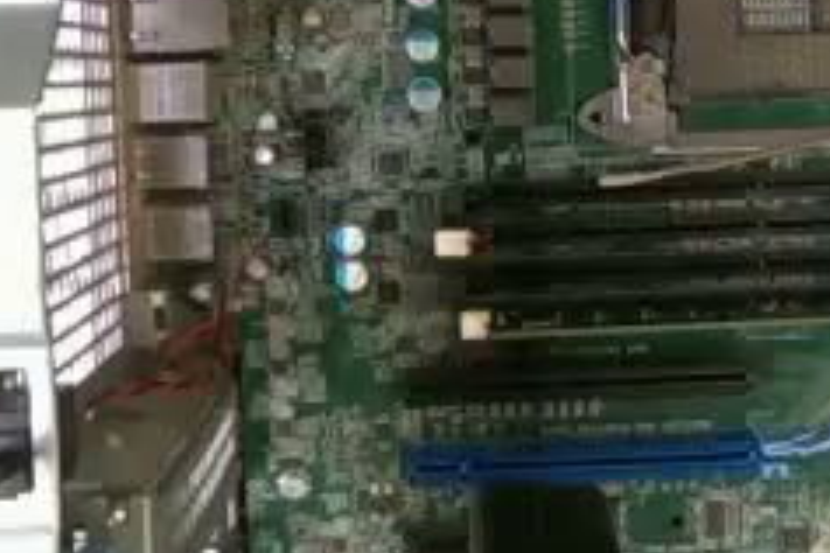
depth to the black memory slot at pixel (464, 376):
14.0 inches.
